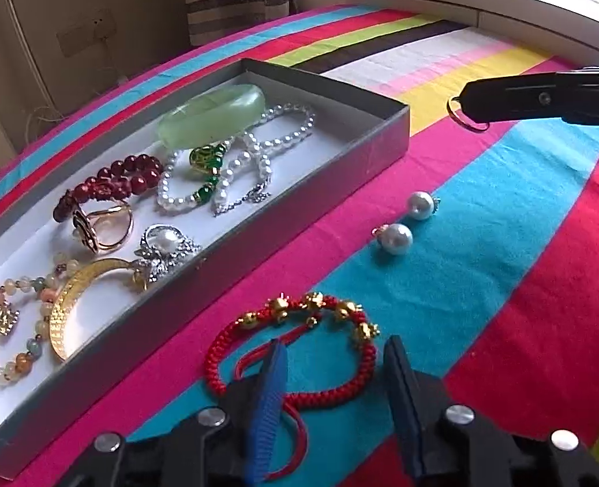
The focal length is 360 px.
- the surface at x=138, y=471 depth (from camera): 2.5 in
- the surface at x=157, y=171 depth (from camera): 8.2 in
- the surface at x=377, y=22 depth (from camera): 16.6 in
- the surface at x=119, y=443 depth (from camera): 2.6 in
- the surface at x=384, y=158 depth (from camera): 7.3 in
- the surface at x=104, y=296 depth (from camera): 6.4 in
